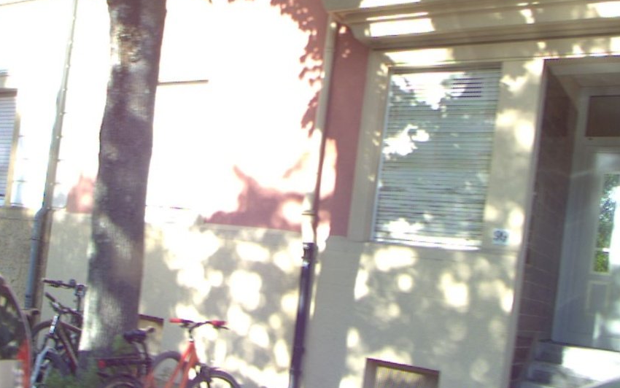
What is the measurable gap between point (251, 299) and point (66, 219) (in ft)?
10.5

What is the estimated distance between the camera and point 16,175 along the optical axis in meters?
10.2

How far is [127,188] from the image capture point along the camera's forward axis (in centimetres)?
531

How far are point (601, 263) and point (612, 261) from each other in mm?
123

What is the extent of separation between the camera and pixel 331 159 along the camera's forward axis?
7.87 m

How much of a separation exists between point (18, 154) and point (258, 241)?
4.45 meters

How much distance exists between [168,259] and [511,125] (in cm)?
413

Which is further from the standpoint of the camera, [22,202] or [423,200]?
[22,202]

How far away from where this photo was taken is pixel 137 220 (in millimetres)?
5365

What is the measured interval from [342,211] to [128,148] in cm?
295

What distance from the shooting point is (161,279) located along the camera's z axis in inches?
341

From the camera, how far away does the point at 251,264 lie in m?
8.09

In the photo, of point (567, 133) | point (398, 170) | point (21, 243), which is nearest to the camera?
point (398, 170)

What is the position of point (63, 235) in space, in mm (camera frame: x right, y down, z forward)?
(-3375, 540, 9556)

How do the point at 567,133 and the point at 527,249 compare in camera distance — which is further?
the point at 567,133

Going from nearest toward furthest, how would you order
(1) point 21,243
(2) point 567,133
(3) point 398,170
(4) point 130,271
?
1. (4) point 130,271
2. (3) point 398,170
3. (2) point 567,133
4. (1) point 21,243

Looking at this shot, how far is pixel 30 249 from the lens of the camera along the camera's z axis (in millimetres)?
9813

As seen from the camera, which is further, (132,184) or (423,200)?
(423,200)

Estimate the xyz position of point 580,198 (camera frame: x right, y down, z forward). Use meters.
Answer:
(3.02, 0.08, 8.62)

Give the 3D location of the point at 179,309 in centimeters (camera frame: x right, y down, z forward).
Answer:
(-156, 133, 847)

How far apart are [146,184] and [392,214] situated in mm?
3016

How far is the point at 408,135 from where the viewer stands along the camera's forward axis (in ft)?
25.1

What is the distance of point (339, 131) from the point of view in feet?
25.7
